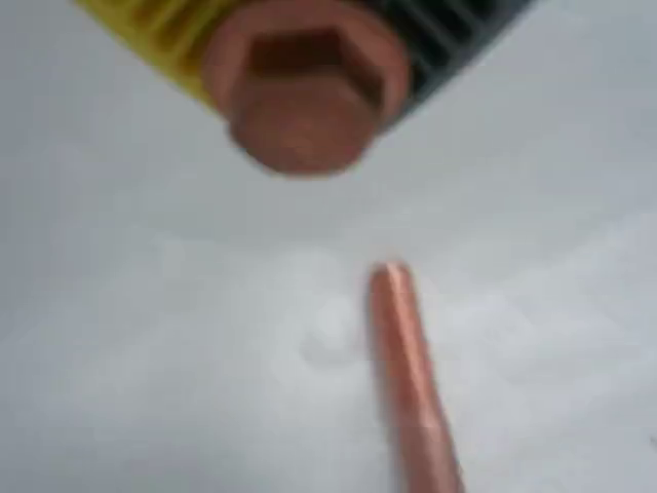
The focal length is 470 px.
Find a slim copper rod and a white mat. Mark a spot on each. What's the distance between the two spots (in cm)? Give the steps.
Slim copper rod: at (411, 381), depth: about 19.7 cm
White mat: at (124, 359), depth: about 21.9 cm
Difference across the image: about 13.0 cm
Depth difference = 21.9 - 19.7 = 2.2 cm
Total distance = sqrt(difference across the image^2 + depth difference^2) = sqrt(13.0^2 + 2.2^2) = 13.2 cm
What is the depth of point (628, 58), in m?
0.168
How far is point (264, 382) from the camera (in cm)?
21.2
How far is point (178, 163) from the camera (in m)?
0.198
